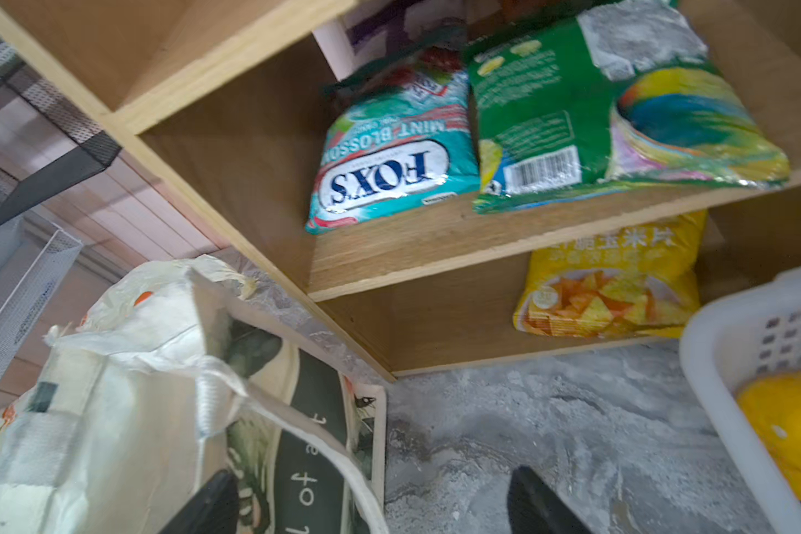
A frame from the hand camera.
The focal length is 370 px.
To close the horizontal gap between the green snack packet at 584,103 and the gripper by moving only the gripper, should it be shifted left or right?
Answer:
right
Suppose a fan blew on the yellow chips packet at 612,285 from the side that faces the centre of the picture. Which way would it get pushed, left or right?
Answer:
right
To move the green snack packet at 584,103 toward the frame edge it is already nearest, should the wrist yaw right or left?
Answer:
left
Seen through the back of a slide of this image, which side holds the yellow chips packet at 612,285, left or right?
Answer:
left
